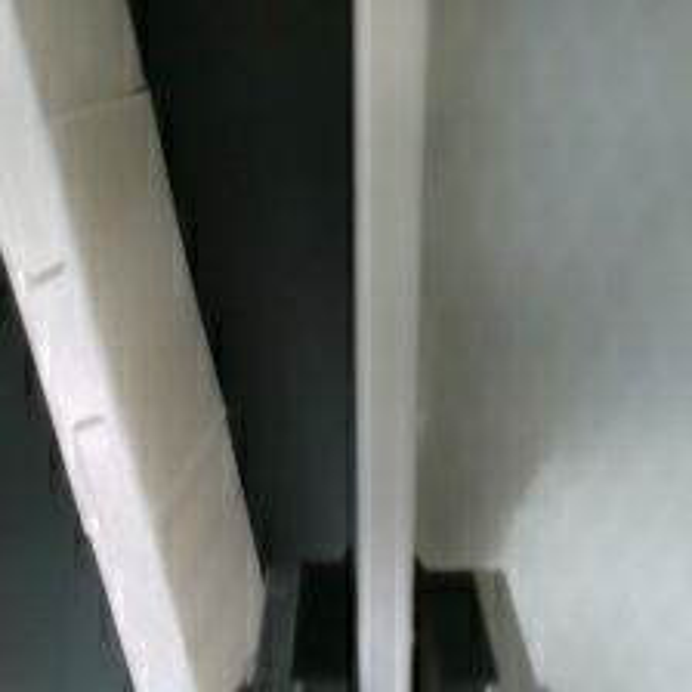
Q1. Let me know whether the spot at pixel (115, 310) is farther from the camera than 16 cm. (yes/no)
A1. no

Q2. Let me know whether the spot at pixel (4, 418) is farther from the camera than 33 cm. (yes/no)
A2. no

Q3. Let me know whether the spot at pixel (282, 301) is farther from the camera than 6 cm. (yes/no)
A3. yes

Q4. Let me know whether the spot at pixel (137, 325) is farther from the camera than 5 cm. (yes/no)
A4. yes

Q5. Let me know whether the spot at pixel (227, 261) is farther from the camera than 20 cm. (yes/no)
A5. no

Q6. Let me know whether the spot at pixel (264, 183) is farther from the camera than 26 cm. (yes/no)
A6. no

